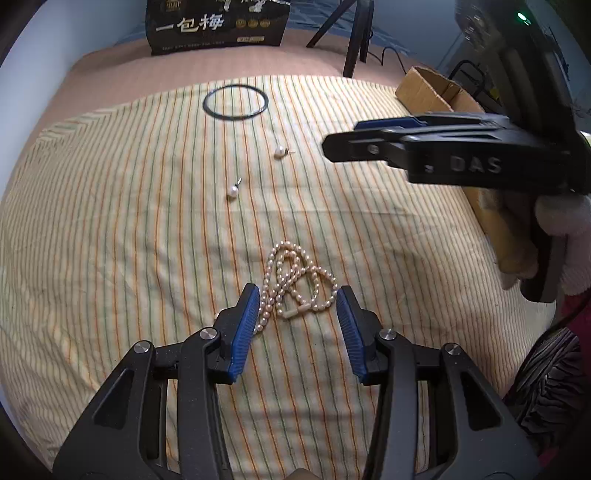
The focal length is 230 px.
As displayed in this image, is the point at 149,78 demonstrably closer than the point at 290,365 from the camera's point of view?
No

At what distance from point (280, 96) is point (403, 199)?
17.2 cm

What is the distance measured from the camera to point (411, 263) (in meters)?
0.172

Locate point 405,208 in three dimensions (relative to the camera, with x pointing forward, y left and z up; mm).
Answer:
(193, -100, 23)

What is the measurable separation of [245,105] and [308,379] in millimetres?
250

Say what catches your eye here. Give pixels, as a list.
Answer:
- dark bangle (235, 102)
- pearl necklace (294, 281)
- cardboard box (436, 91)

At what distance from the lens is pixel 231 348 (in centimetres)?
7.1

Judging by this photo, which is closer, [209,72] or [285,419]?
[285,419]

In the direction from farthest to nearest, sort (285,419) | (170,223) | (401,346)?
1. (170,223)
2. (285,419)
3. (401,346)

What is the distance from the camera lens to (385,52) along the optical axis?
416 mm

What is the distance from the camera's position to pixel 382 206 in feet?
0.616

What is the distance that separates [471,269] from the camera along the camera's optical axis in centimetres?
18.6

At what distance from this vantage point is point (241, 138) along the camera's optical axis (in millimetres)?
188

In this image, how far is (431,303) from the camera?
16.2 centimetres

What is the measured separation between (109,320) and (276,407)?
0.126m

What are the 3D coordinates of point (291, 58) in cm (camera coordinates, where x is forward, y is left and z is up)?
(28.3, 0.8, 27.7)

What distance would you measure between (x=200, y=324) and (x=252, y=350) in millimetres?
37

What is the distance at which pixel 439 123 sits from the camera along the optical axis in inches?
5.03
